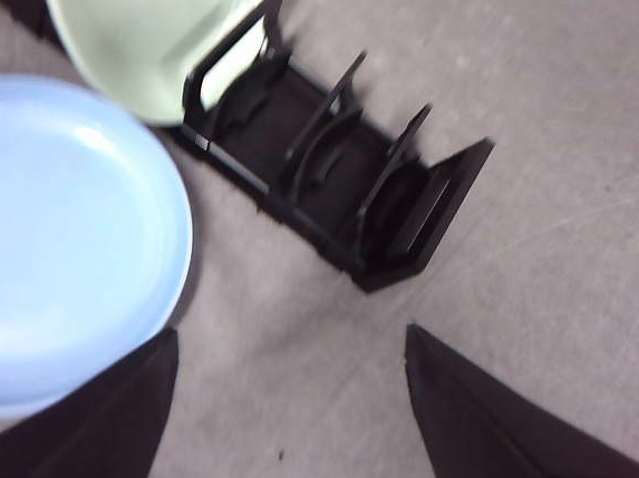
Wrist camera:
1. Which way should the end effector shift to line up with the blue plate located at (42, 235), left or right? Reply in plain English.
To center on the blue plate located at (42, 235), the arm must translate left.
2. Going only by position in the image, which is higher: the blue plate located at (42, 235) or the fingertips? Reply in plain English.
The blue plate located at (42, 235) is higher in the image.
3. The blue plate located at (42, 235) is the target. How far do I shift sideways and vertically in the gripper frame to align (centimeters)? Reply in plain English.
To line the gripper up with the blue plate located at (42, 235) in its own frame, it should move 15.7 cm to the left and 5.1 cm down.
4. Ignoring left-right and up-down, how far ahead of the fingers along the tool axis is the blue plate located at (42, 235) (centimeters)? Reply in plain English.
Counting only the direction the gripper points, the blue plate located at (42, 235) is ahead of the jaw tips by 19.0 cm.
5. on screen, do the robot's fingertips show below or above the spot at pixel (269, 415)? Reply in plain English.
In the image, the robot's fingertips are above the spot at pixel (269, 415).
